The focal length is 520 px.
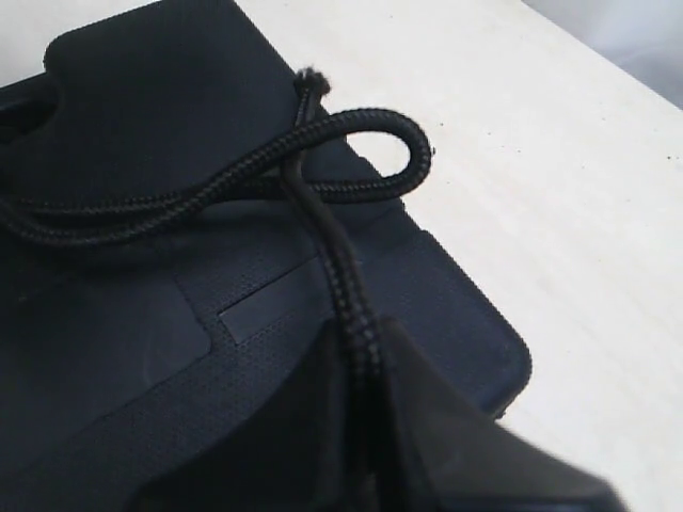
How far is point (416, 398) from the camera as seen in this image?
8.1cm

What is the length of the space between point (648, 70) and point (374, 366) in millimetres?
344

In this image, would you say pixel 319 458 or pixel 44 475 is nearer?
pixel 319 458

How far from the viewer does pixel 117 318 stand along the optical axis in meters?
0.158

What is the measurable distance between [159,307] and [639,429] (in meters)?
0.208

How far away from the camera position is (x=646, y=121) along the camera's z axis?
1.061ft

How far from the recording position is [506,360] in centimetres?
16.8

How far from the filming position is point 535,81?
32.6 cm

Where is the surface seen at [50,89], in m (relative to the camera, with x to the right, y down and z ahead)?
(-0.107, -0.053, 0.196)

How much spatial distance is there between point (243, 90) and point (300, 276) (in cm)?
8.0

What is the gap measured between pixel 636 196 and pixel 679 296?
59mm

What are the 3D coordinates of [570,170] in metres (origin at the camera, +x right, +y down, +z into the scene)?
(0.129, -0.036, 0.296)

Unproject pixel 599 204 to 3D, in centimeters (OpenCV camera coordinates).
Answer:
(14.0, -1.6, 28.7)

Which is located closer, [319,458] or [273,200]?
[319,458]

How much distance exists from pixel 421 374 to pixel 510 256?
189 mm

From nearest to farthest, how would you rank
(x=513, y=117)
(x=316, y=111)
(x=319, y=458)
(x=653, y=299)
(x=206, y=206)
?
(x=319, y=458) < (x=206, y=206) < (x=316, y=111) < (x=653, y=299) < (x=513, y=117)

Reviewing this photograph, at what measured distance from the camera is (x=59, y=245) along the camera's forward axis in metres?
0.158

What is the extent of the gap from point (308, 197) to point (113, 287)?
67 millimetres

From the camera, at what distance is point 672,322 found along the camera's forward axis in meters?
0.259

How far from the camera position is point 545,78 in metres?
0.329

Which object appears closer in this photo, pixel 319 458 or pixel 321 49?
pixel 319 458

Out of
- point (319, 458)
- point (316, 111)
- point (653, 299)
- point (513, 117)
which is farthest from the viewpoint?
point (513, 117)

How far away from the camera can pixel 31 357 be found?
15.0 cm
